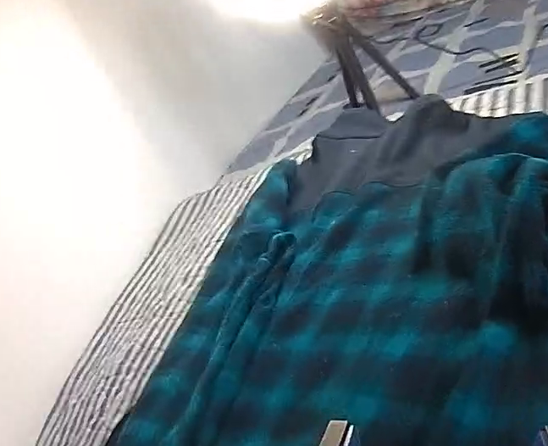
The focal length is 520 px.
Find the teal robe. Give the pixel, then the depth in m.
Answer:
[349, 320], 0.416 m

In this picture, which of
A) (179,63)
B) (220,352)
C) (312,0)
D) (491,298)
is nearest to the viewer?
(491,298)

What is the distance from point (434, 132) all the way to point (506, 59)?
0.24 meters

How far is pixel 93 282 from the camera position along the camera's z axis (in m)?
0.83

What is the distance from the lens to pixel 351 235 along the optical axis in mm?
522

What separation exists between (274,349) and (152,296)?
0.35 meters

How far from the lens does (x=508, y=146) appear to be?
1.458 feet

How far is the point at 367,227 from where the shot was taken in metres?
0.52

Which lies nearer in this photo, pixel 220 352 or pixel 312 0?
pixel 220 352

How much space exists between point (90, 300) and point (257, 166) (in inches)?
14.47

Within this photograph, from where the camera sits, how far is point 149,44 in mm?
967

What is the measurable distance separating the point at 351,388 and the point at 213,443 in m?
0.13

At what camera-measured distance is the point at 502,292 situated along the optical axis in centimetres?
31.2

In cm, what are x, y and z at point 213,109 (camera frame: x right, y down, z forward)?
(-13.2, -23.2, 107.5)

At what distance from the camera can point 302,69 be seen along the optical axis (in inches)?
50.73

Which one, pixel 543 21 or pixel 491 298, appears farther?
pixel 543 21

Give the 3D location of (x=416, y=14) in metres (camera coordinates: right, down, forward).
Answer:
(0.318, -0.519, 1.192)

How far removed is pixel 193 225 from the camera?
33.91 inches
